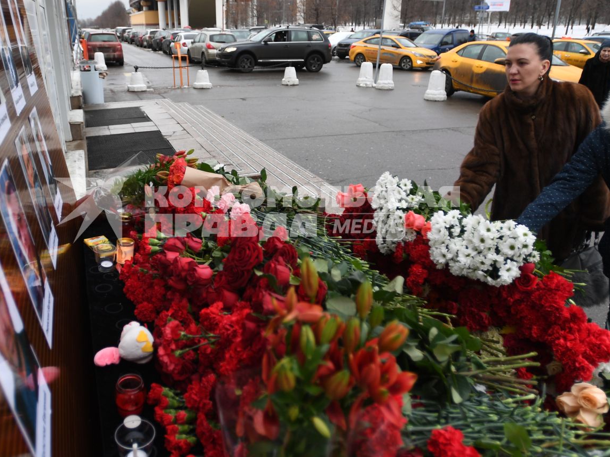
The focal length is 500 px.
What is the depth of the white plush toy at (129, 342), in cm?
167.1
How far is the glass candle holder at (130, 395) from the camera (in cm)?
148.2
